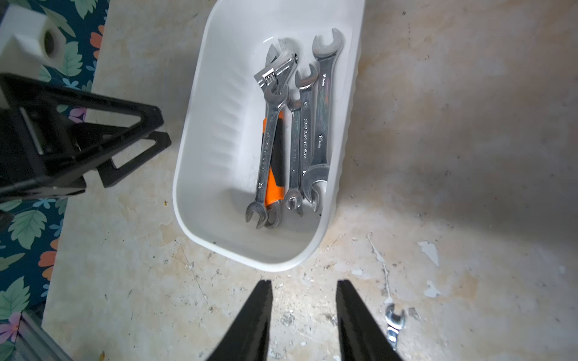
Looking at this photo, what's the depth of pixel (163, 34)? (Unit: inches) 13.8
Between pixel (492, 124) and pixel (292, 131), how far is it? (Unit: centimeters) 16.8
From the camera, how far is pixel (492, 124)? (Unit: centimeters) 15.9
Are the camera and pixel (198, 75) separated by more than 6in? Yes.
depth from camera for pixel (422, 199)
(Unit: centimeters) 17.2
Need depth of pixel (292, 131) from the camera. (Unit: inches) 8.6
